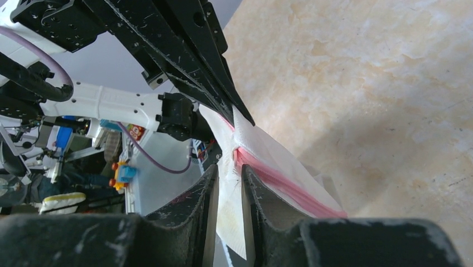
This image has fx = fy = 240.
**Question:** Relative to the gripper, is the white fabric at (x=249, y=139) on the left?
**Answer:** no

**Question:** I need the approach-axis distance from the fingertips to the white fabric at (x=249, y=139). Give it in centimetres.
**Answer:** 2.7cm

